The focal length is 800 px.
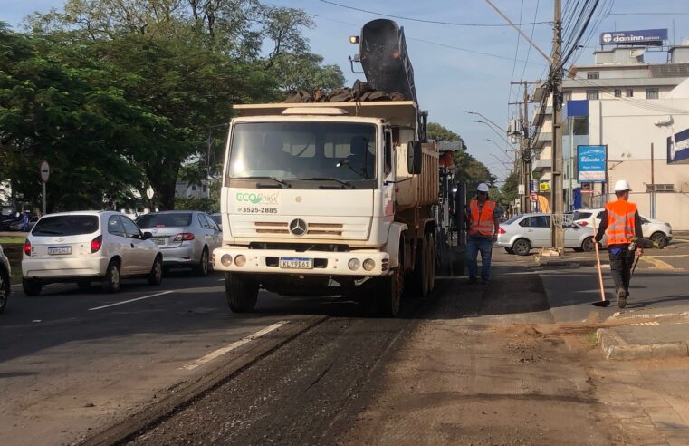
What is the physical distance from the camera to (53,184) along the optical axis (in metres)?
24.7

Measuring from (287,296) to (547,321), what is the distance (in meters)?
4.77

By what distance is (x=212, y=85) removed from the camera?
113ft

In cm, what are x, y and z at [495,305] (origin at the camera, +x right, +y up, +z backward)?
(238, -130, -1262)

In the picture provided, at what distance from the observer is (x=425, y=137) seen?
1395cm

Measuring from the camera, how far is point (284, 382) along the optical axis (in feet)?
23.2

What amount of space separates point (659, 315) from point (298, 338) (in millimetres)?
4942

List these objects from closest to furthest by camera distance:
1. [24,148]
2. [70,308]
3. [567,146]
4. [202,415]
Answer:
1. [202,415]
2. [70,308]
3. [24,148]
4. [567,146]

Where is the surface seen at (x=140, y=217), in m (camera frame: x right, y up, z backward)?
(-5.13, 0.15, -20.19)

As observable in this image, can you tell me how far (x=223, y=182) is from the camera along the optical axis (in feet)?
33.9

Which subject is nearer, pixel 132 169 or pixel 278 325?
pixel 278 325

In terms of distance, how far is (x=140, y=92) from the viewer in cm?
3266

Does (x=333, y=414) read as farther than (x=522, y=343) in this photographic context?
No

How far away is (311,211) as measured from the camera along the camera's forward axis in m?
9.91

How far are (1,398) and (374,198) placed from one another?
192 inches

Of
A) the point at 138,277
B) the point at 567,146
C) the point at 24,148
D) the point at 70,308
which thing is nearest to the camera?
the point at 70,308

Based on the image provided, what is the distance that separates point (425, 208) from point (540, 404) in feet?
26.0

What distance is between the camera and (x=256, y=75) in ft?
117

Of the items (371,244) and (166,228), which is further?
(166,228)

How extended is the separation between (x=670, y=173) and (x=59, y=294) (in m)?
48.2

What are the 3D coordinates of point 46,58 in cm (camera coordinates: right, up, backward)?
(-909, 502, -2447)

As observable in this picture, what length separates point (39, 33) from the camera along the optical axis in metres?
29.1

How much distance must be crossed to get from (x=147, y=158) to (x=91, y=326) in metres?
17.6
